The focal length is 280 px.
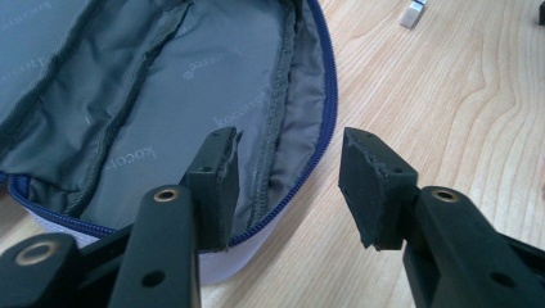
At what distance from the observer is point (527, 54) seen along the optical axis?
24.7 cm

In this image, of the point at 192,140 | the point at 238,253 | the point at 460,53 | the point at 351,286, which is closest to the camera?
the point at 238,253

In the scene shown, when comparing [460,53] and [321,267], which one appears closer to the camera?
[321,267]

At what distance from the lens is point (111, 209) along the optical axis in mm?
143

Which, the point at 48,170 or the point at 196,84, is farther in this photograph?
the point at 196,84

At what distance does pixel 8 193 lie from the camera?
14.9 cm

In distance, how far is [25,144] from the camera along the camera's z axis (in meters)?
0.145

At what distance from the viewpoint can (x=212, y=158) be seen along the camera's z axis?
84 mm

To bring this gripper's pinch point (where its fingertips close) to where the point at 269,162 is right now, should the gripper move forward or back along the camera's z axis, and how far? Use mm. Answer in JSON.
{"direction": "forward", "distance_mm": 51}

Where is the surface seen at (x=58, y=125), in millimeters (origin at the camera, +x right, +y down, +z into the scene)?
(-122, -17, 157)

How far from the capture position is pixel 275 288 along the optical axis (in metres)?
0.141

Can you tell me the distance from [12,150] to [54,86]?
4.5cm

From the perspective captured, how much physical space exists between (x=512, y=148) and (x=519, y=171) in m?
0.018

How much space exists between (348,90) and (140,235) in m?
0.181

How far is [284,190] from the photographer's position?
15.7 cm

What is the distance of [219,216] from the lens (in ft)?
0.262

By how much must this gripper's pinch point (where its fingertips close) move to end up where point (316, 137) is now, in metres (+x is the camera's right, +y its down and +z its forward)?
(0.016, -0.011, 0.052)

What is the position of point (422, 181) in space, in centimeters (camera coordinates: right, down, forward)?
(9.6, 1.8, 17.7)

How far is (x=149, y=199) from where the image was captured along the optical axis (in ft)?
0.238

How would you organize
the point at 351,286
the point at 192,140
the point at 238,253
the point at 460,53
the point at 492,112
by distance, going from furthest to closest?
the point at 460,53 > the point at 492,112 > the point at 192,140 > the point at 351,286 > the point at 238,253

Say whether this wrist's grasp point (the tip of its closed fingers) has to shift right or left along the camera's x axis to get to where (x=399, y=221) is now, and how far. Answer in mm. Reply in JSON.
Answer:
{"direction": "right", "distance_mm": 26}

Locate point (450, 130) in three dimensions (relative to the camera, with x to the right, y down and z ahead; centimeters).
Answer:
(12.8, -1.7, 19.9)

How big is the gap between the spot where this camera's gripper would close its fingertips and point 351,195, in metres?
0.026

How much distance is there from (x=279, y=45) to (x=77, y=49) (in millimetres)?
131

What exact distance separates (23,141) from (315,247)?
164 mm

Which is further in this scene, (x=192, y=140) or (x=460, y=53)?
(x=460, y=53)

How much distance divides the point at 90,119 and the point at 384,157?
0.540ft
